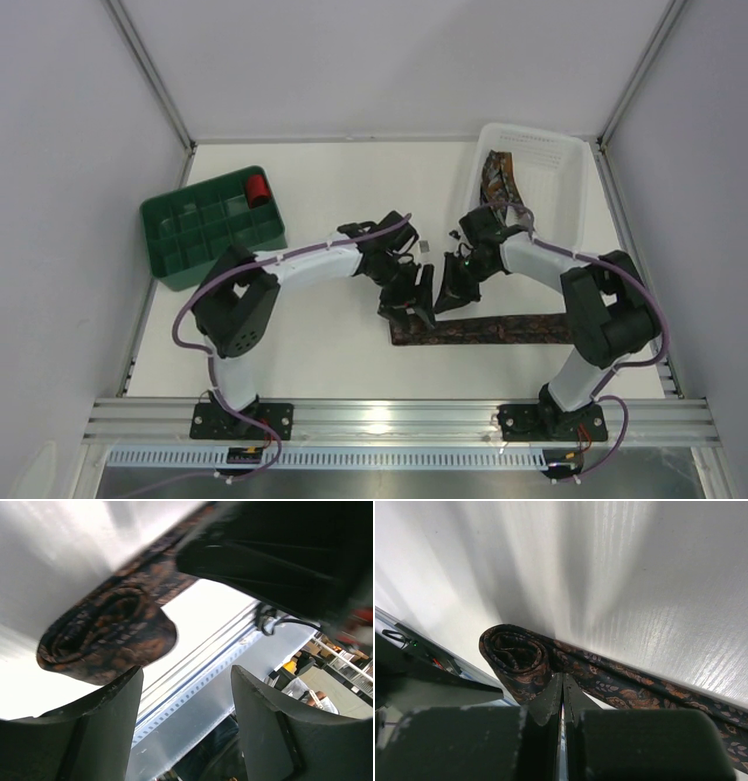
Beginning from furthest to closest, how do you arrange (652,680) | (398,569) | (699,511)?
(398,569) > (652,680) > (699,511)

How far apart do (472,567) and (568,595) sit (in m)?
0.097

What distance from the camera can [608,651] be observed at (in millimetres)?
159

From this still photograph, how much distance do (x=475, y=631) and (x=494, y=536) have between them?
0.157 meters

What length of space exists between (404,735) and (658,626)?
11.7cm

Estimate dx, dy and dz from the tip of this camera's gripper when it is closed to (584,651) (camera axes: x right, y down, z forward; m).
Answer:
(0.016, -0.010, 0.026)

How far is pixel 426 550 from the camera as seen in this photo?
0.217m

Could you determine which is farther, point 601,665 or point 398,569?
point 398,569

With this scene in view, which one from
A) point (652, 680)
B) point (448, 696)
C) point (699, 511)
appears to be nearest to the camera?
point (699, 511)

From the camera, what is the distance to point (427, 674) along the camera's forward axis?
15.8cm

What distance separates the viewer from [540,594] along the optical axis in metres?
0.161

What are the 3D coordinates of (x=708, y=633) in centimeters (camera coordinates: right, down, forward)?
(6.8, -0.5, 10.7)

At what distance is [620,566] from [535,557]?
56 millimetres

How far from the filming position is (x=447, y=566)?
214 mm

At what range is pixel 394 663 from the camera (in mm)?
140

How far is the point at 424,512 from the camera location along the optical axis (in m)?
0.177

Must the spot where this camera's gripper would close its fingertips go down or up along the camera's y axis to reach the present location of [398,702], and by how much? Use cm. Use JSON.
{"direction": "down", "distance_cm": 2.9}

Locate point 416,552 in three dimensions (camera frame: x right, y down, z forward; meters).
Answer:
(-0.151, -0.093, 0.231)

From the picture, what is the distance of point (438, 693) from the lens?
176mm

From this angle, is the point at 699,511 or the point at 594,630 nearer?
the point at 699,511

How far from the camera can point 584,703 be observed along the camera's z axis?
9.3 cm

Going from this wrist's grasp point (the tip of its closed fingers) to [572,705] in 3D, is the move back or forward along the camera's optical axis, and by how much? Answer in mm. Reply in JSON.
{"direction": "back", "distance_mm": 58}

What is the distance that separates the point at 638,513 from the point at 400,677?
0.546 ft

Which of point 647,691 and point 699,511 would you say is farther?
point 647,691

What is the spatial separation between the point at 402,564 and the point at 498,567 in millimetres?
189

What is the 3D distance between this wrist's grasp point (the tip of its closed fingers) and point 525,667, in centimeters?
4.5

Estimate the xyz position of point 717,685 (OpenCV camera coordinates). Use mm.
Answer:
(84, 23, 124)
